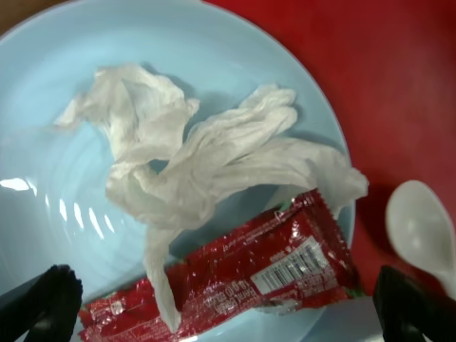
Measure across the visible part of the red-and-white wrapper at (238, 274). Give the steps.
Physical span ≈ 13.0 cm
Edges: (84, 326), (343, 240)
Span in the image = √((343 − 84)² + (326 − 240)²) = 273 px
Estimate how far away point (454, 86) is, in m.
0.159
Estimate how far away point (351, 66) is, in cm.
15.4
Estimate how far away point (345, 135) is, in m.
0.158
